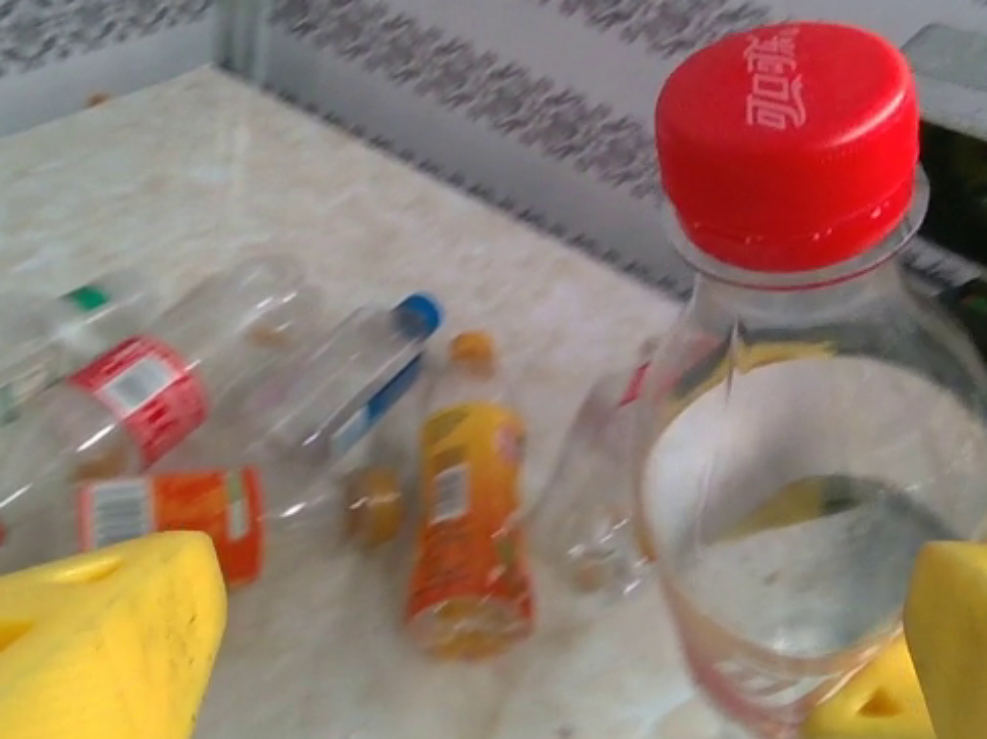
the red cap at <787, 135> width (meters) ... 0.030
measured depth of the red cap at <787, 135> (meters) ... 0.088
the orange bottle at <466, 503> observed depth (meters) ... 0.412
